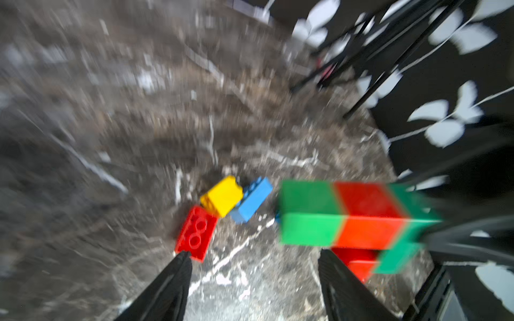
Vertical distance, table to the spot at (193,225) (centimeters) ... 2
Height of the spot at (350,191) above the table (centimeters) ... 17
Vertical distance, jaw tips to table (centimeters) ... 15
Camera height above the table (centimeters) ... 24
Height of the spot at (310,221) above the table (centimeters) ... 15
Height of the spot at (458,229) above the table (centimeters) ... 21
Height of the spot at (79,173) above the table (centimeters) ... 0
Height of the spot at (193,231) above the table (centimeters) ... 2
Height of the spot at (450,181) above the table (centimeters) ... 20
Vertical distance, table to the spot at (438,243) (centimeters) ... 19
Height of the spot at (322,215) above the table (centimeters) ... 16
